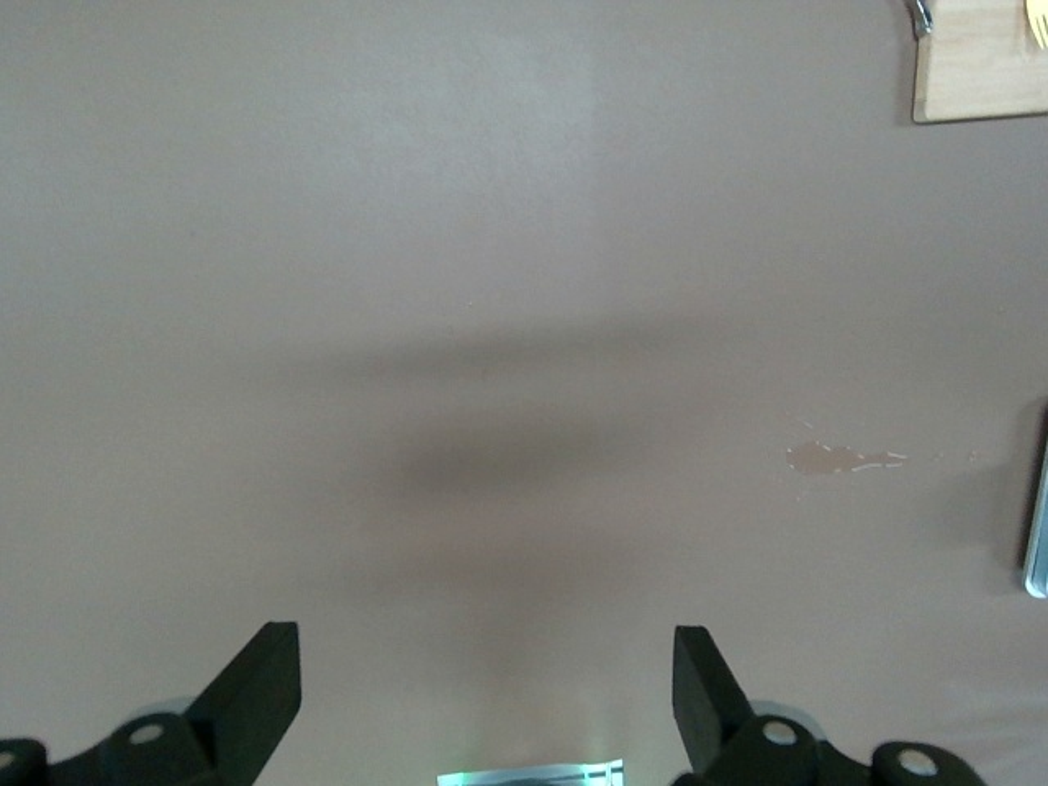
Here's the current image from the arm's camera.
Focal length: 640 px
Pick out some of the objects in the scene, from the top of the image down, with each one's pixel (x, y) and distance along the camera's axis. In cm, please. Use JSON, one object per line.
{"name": "light wooden board", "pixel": [981, 58], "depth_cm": 48.5}
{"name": "liquid spill", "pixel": [814, 457], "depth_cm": 57.5}

